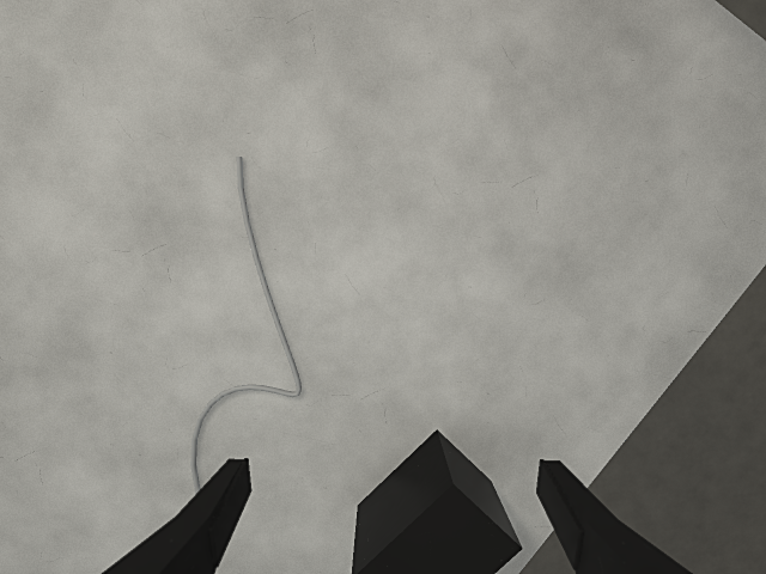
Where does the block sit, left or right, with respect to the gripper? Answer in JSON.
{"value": "right"}
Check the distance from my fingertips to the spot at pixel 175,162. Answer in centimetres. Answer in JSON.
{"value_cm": 20.3}
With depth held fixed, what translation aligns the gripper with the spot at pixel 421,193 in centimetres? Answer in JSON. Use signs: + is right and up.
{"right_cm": 1.8, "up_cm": 8.8}
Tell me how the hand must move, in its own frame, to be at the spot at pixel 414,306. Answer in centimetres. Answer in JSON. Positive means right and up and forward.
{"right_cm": 1.4, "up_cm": 2.2, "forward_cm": 11.4}
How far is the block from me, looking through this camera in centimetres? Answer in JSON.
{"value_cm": 19.0}
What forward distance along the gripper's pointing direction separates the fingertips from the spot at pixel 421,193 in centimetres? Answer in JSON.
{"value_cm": 12.3}
